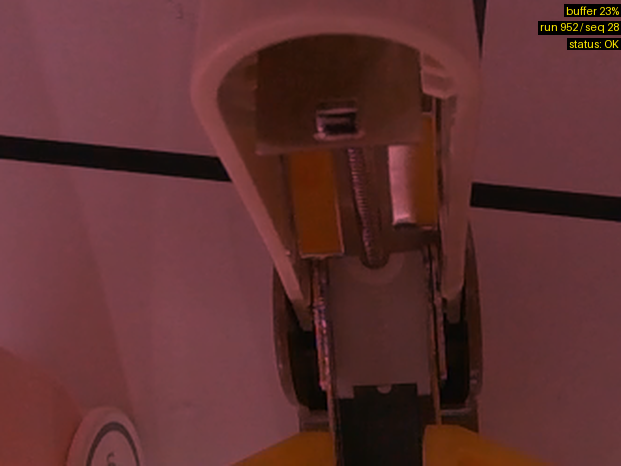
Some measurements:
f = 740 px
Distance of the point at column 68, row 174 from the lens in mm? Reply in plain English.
Roughly 127 millimeters from the viewpoint.

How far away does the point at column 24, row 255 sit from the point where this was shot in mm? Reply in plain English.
The camera is 128 millimeters from the point at column 24, row 255.

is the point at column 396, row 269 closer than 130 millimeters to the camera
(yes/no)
Yes.

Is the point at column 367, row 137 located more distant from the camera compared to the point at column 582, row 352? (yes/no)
No.

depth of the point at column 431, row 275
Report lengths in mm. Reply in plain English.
About 90 millimeters from the camera.

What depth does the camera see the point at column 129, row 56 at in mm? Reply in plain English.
Roughly 125 millimeters.

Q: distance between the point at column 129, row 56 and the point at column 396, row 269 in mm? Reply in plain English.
approx 64 millimeters

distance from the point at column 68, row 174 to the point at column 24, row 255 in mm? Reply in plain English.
I'd say 15 millimeters.

